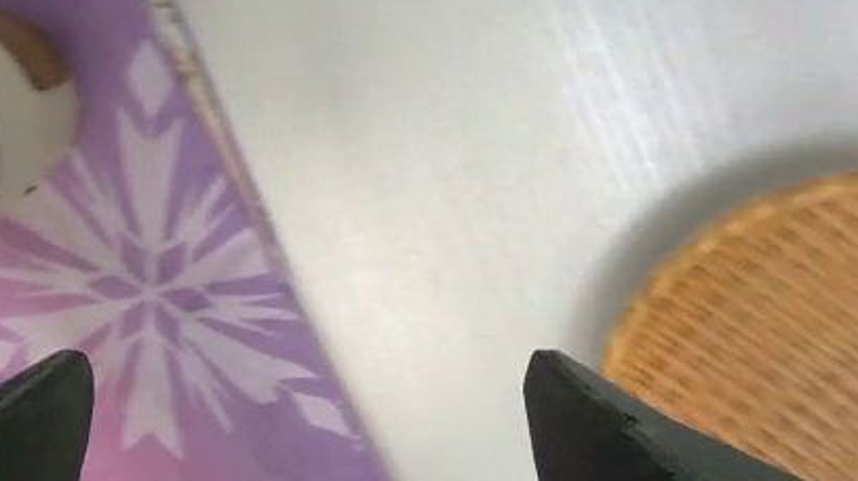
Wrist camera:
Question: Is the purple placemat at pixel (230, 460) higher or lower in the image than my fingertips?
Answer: Lower.

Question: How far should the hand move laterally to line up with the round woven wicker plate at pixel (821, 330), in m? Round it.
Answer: Right 0.18 meters.

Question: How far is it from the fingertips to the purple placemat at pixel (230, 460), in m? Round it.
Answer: 0.21 meters.

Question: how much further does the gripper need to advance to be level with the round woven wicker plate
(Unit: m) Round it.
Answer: 0.09 meters.

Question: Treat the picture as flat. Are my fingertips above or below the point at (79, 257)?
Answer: Below.

